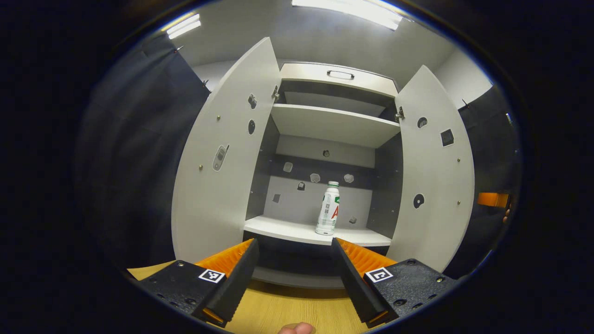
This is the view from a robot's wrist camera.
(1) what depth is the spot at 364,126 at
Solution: The z-distance from the camera to the spot at 364,126 is 48 centimeters.
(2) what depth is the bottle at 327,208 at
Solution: The z-distance from the camera to the bottle at 327,208 is 44 centimeters.
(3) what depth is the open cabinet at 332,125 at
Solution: The z-distance from the camera to the open cabinet at 332,125 is 53 centimeters.
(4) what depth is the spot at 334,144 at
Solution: The z-distance from the camera to the spot at 334,144 is 70 centimeters.
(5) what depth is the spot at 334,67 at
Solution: The z-distance from the camera to the spot at 334,67 is 47 centimeters.
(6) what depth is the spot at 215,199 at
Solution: The z-distance from the camera to the spot at 215,199 is 25 centimeters.
